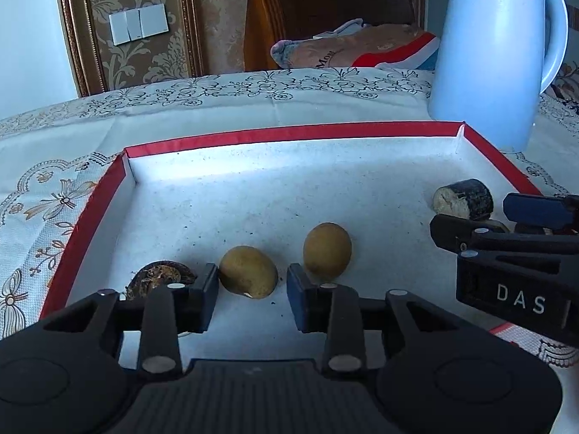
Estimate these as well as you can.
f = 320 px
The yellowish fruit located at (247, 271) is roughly 3.1 cm across.
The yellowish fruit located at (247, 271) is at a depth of 15.4 cm.
